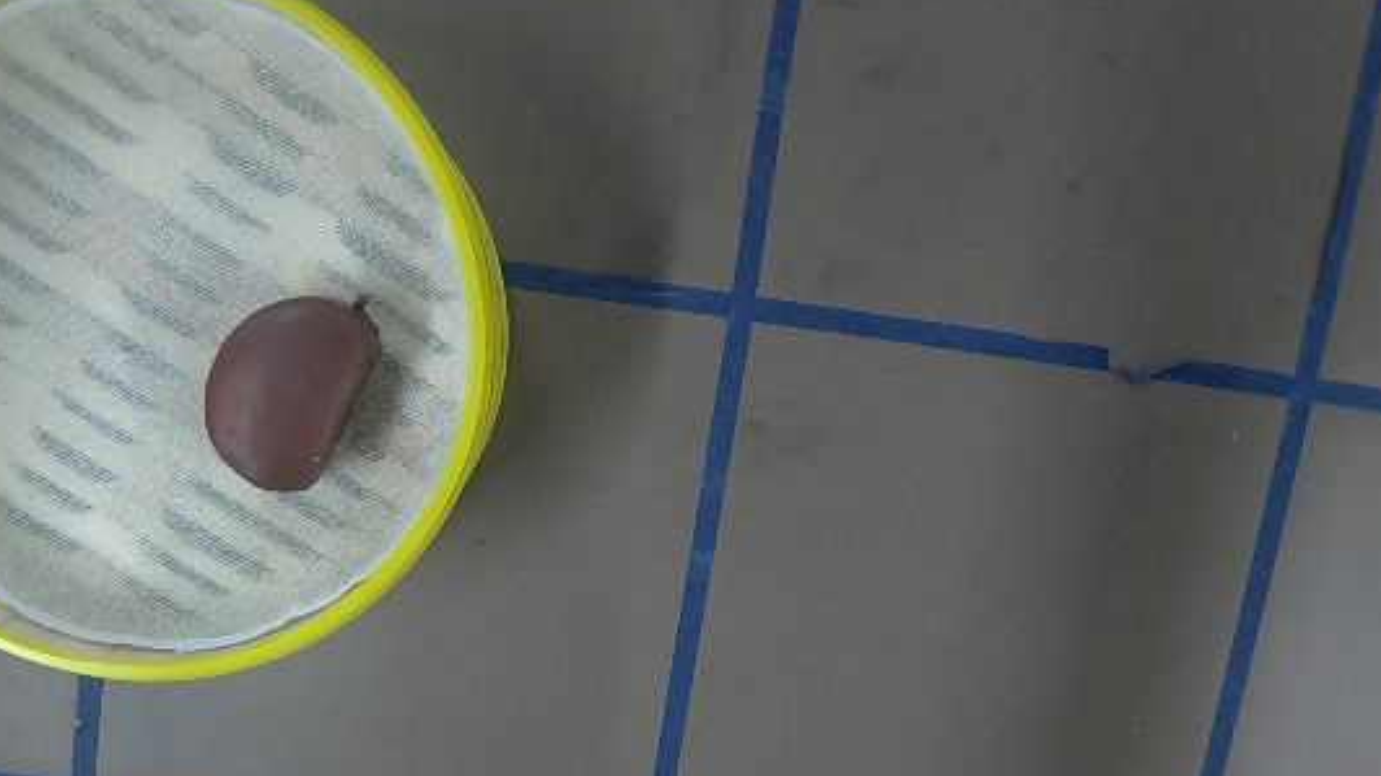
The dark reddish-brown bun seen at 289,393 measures 4.6 centimetres across.
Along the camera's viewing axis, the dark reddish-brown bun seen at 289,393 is 37.8 centimetres out.
